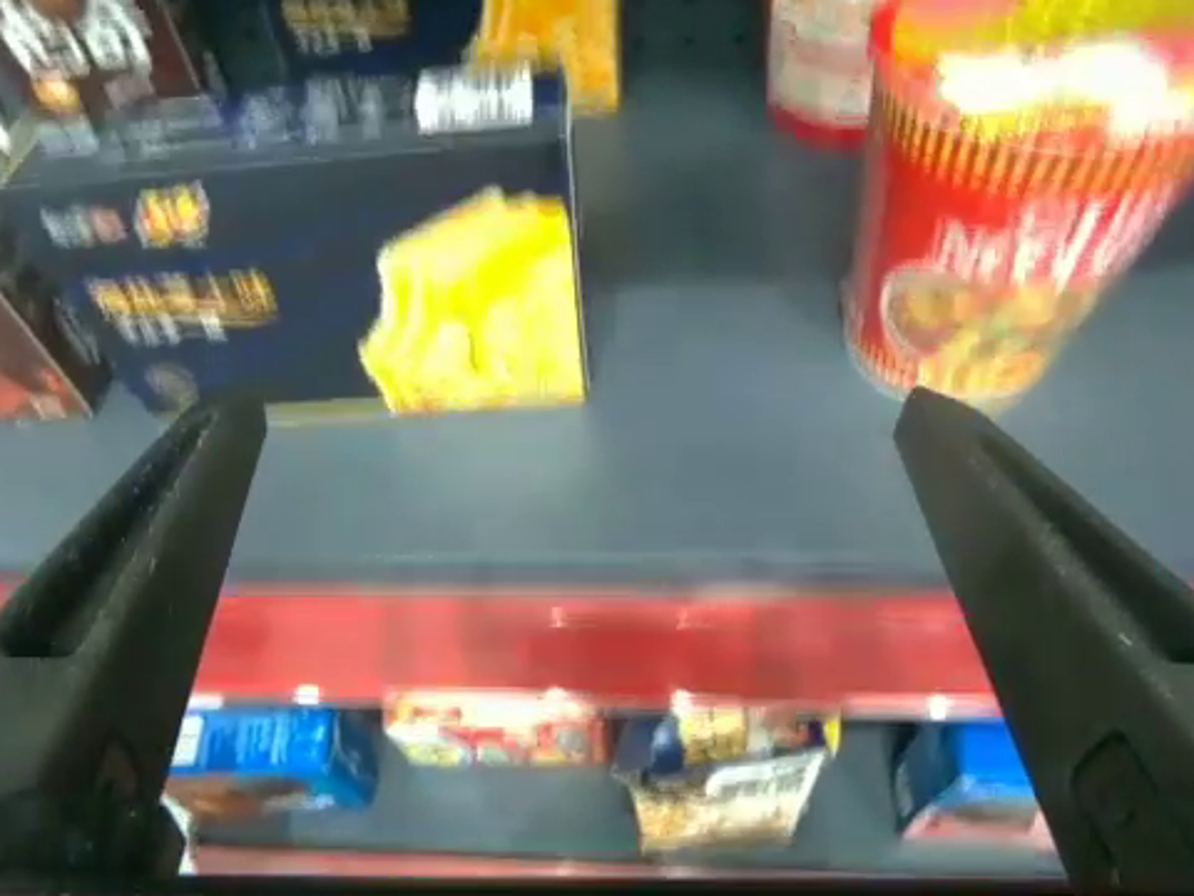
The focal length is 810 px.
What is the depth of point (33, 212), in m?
0.228
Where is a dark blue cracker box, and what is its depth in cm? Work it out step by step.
Pixel: (304, 240)
Edges: (40, 265), (573, 232)
Size in pixels = √((573 − 40)² + (265 − 232)²) = 534 px
Physical size ≈ 16.1 cm
Distance = focal length × physical size ÷ size in pixels = 810 × 16.1 ÷ 534 = 24.4 cm
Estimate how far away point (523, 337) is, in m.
0.260
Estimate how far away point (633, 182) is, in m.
0.356
